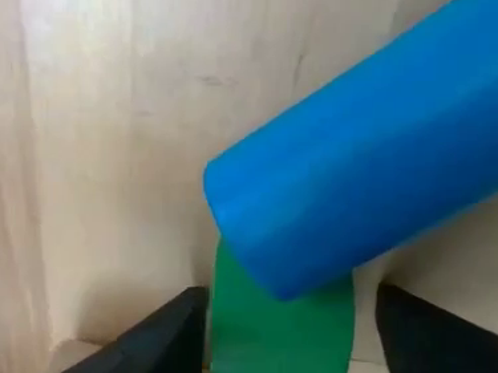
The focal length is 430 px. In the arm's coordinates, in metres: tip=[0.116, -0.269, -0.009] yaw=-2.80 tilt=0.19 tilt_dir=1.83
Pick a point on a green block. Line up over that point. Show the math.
Green block: at (276, 343)
Spot straight below the gripper: (287, 308)
Gap right in the picture ≈ -0.004 m
Gap up in the picture ≈ 0.012 m, ignoring height (the point only appears below the landing spot because of the viewpoint)
Picture right, in the arm's axes = (cos(yaw), sin(yaw)) = (cos(-2.80), sin(-2.80)) = (-0.942, -0.335)
Picture up, in the arm's axes = (-sin(yaw), cos(yaw)) = (0.335, -0.942)
Move = gap right × picture right + gap up × picture up = -0.004 × (-0.942, -0.335) + 0.012 × (0.335, -0.942) = (0.008, -0.010) m
New position = tip + move = (0.116, -0.269) + (0.008, -0.010) = (0.124, -0.279) m
Distance to move = √(0.008² + (-0.010)²) = 0.013 m
Lined up already (within 0.02 m)? 0.013 < 0.02, so yes
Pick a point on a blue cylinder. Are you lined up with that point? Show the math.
Blue cylinder: at (431, 137)
Spot straight below the gripper: (287, 308)
Gap right in the picture ≈ 0.015 m
Gap up in the picture ≈ 0.054 m
Picture right, in the arm's axes = (cos(yaw), sin(yaw)) = (cos(-2.80), sin(-2.80)) = (-0.942, -0.335)
Picture up, in the arm's axes = (-sin(yaw), cos(yaw)) = (0.335, -0.942)
Move = gap right × picture right + gap up × picture up = 0.015 × (-0.942, -0.335) + 0.054 × (0.335, -0.942) = (0.004, -0.056) m
New position = tip + move = (0.116, -0.269) + (0.004, -0.056) = (0.120, -0.325) m
Distance to move = √(0.004² + (-0.056)²) = 0.056 m
Lined up (within 0.02 m)? 0.056 ≥ 0.02, so no
